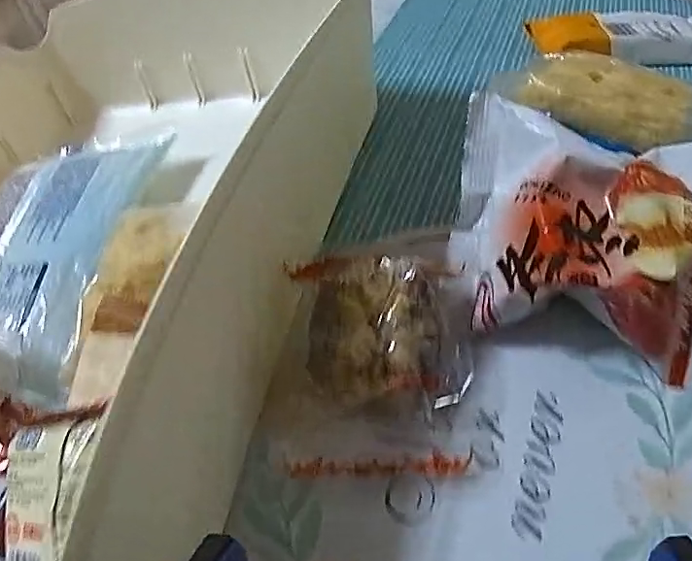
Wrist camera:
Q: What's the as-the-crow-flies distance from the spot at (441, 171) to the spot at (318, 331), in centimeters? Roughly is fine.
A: About 12 centimeters.
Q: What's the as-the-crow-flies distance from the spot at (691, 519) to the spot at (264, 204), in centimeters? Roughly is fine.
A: About 17 centimeters.
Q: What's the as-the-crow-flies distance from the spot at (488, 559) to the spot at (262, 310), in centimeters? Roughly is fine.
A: About 11 centimeters.
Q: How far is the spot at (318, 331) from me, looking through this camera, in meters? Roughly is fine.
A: About 0.20 meters.
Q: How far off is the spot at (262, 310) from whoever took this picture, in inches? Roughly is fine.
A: About 8 inches.
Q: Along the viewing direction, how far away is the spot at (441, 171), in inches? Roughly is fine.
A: About 11 inches.
